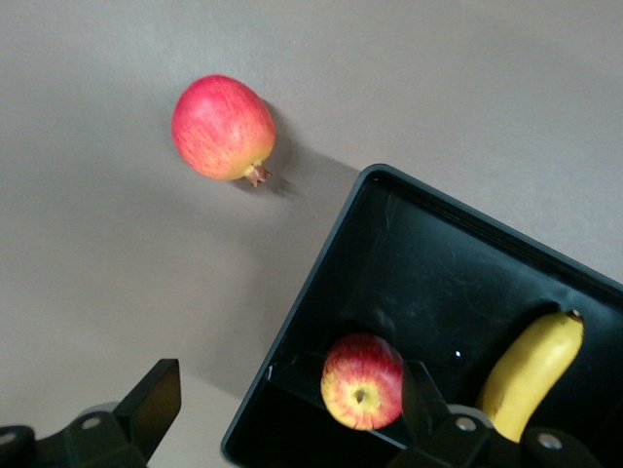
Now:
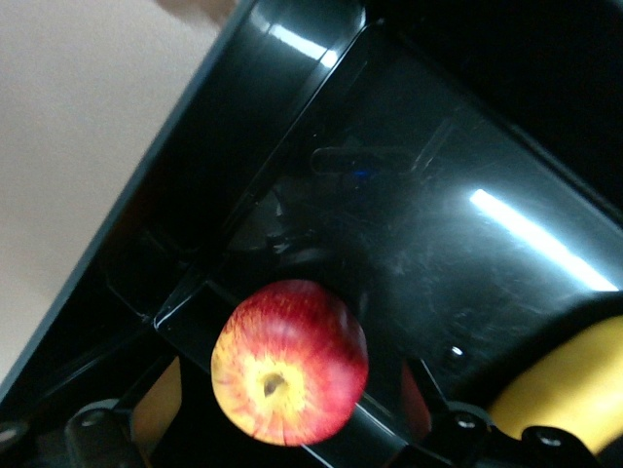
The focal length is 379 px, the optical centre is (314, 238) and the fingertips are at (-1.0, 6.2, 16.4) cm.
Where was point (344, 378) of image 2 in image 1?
[398, 385]
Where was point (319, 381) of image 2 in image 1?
[386, 389]
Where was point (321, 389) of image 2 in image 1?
[387, 393]
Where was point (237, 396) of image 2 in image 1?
[343, 407]
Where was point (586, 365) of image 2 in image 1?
[530, 348]
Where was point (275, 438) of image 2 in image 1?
[367, 425]
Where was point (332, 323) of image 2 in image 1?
[385, 355]
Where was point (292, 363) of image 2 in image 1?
[370, 382]
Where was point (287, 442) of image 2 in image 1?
[374, 426]
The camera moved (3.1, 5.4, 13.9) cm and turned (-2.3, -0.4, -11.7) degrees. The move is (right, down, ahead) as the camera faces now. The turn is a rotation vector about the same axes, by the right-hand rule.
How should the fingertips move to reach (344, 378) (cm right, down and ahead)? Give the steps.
In image 1: (398, 385)
Lens distortion: small
With the camera's turn undone = (398, 385) rotated by (2.3, 0.4, 11.7) degrees = (370, 382)
Parallax in x = 370 - 344 = 26 px
Pixels from centre = 370 - 314 = 56 px
Depth = (focal length * move right - pixels from centre * move ahead) / parallax = (379 * 3.1 - 56 * 13.9) / 26 = (1174.9 - 778.4) / 26 = 396.5 / 26 = 15.2 cm
Right of the camera = (x - centre x) * depth / focal length = (344 - 314) * 15.2 / 379 = 1.2 cm
Down from the camera = (y - centre y) * depth / focal length = (378 - 238) * 15.2 / 379 = 5.6 cm
Offset = (right, down, depth) - fingertips = (1.2, 5.6, 15.2) - (-1.0, 6.2, 16.4) = (2.2, -0.6, -1.2) cm
Between the fingers? maybe
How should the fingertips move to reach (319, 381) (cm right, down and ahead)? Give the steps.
In image 1: (386, 389)
Lens distortion: small
With the camera's turn undone = (386, 389) rotated by (2.3, 0.4, 11.7) degrees = (357, 383)
Parallax in x = 357 - 319 = 38 px
Pixels from centre = 357 - 314 = 43 px
Depth = (focal length * move right - pixels from centre * move ahead) / parallax = (379 * 3.1 - 43 * 13.9) / 38 = (1174.9 - 597.7) / 38 = 577.2 / 38 = 15.2 cm
Right of the camera = (x - centre x) * depth / focal length = (319 - 314) * 15.2 / 379 = 0.2 cm
Down from the camera = (y - centre y) * depth / focal length = (381 - 238) * 15.2 / 379 = 5.7 cm
Offset = (right, down, depth) - fingertips = (0.2, 5.7, 15.2) - (-1.0, 6.2, 16.4) = (1.2, -0.5, -1.2) cm
Between the fingers? yes
